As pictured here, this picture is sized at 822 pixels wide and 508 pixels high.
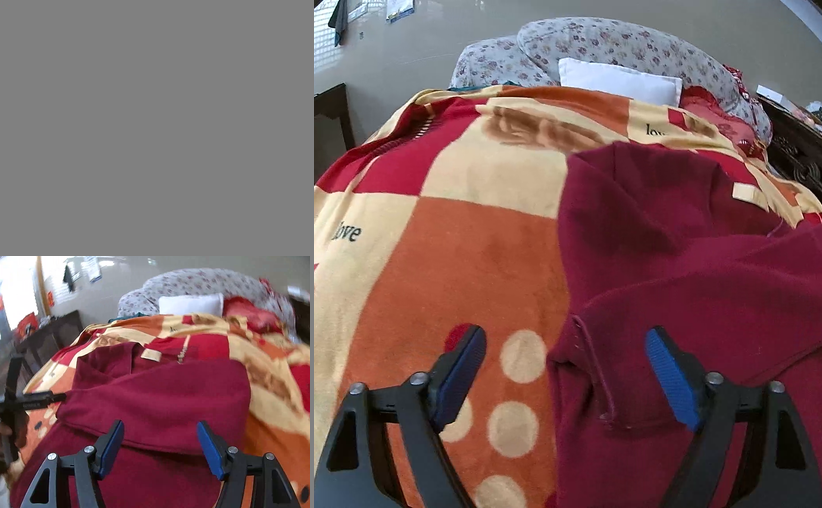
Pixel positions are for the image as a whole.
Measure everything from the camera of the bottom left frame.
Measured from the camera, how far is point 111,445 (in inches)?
3.15

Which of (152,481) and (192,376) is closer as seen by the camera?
(152,481)

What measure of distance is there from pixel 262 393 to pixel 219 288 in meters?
0.77

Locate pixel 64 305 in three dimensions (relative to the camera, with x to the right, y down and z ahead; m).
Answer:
(-1.392, -1.175, 1.504)

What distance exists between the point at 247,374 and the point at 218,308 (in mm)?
556

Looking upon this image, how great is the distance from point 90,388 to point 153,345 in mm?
250

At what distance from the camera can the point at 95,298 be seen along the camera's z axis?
1.30m

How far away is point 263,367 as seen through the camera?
11.27 inches

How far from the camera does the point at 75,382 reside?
0.988ft

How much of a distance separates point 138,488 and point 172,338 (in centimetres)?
43.6

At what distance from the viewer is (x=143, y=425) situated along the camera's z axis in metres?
0.18

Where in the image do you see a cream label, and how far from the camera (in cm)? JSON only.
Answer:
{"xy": [151, 354], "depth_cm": 25.9}

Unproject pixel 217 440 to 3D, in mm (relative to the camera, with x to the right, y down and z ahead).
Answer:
(42, 40, 79)

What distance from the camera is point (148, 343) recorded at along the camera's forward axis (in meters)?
0.46

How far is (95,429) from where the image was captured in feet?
0.67

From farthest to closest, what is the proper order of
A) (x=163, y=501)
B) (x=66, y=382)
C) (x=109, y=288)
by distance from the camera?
1. (x=109, y=288)
2. (x=66, y=382)
3. (x=163, y=501)

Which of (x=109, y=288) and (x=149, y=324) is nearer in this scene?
(x=149, y=324)

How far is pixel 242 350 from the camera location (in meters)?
0.32
